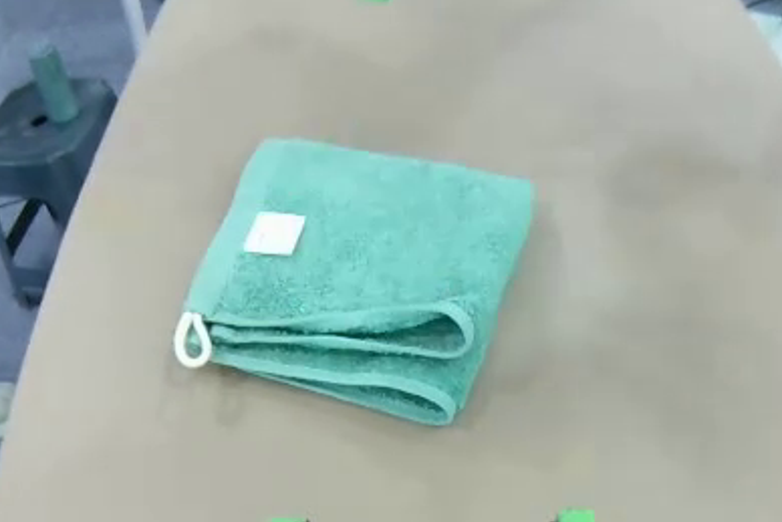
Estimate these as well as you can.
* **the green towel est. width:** 0.178 metres
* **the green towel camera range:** 0.436 metres
